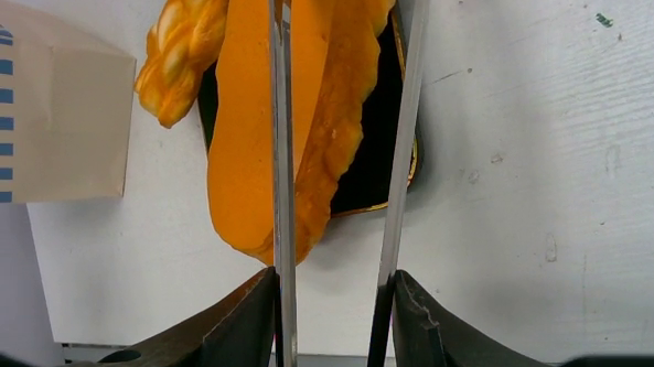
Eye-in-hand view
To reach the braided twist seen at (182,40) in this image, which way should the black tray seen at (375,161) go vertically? up
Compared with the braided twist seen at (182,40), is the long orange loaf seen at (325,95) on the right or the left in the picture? right
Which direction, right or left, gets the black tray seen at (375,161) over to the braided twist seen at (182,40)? left
